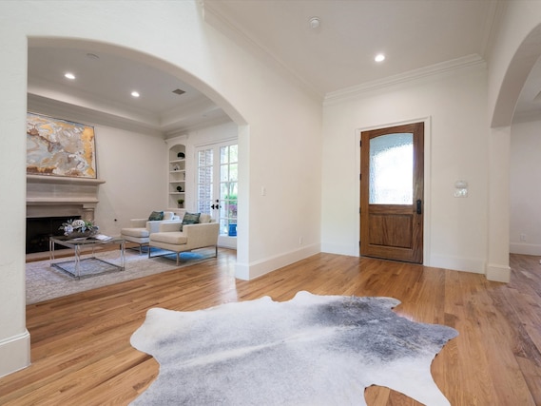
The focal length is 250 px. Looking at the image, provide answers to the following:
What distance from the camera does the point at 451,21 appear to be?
2785 mm

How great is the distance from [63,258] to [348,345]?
5341mm

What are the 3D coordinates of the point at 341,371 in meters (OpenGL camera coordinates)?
(0.43, -1.01, -1.46)

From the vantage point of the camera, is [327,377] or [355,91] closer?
[327,377]

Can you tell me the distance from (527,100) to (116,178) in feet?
29.3

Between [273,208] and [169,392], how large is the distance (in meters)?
2.65

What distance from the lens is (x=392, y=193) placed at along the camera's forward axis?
4.25 metres

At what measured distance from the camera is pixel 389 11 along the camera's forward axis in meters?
2.68

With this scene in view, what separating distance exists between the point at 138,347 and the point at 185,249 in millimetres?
2515

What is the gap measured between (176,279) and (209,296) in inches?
34.3

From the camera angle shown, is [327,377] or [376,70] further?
[376,70]

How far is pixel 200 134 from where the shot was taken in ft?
22.4

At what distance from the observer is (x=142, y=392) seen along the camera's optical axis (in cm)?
137

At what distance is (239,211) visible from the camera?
3.38 meters

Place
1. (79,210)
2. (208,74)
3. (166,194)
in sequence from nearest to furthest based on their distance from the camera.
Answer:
(208,74), (79,210), (166,194)

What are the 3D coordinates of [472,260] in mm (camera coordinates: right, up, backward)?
(3015, -852, -3516)

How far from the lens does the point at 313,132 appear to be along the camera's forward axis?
4725 millimetres

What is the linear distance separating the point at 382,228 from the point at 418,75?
2618 mm

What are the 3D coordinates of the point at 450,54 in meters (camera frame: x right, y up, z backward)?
(2.62, 2.15, -3.44)

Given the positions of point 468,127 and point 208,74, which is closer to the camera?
point 208,74

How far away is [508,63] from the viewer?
2.24 metres

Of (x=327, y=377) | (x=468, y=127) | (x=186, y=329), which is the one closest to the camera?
(x=327, y=377)

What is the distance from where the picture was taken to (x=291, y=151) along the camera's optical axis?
414 centimetres
